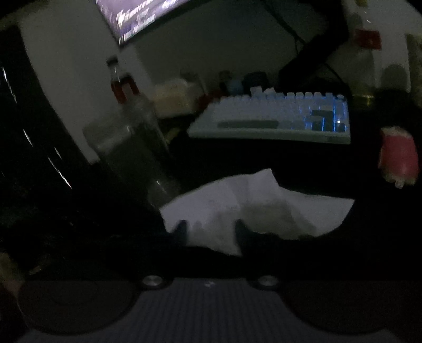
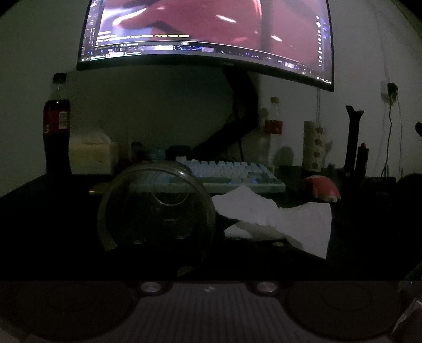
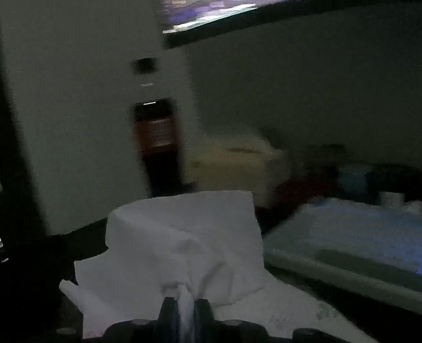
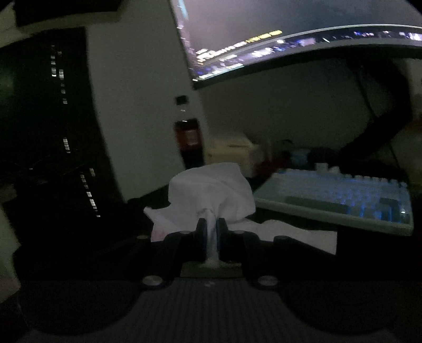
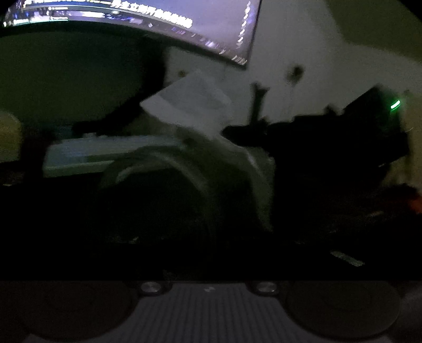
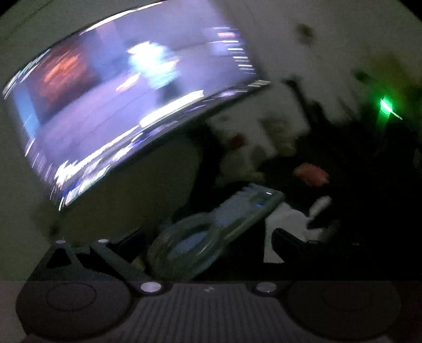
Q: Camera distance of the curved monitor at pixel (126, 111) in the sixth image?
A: about 35.9 centimeters
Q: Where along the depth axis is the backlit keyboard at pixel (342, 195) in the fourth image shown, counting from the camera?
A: about 28.0 centimeters
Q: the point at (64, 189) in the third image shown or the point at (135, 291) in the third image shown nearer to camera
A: the point at (135, 291) in the third image shown
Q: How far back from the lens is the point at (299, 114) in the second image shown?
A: about 65.8 centimeters
